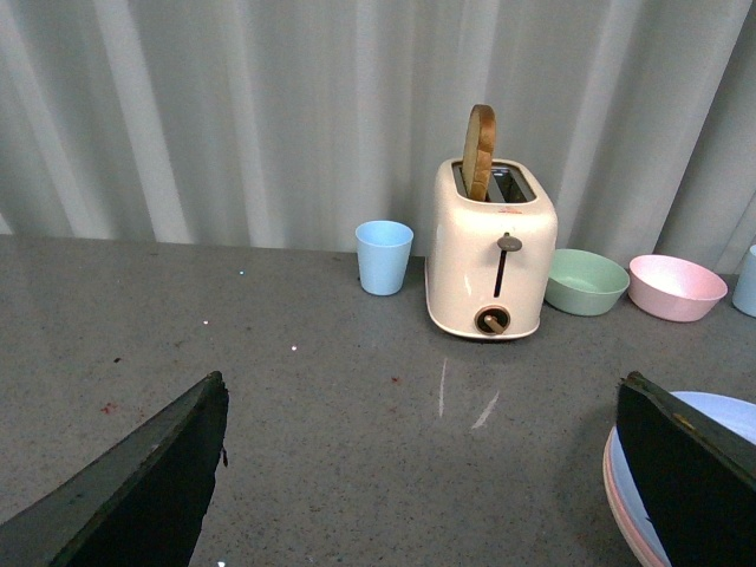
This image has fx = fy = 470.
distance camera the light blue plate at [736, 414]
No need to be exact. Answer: About 41 centimetres
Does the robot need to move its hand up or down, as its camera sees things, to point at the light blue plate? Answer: Down
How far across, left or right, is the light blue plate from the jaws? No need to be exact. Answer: 31 centimetres right
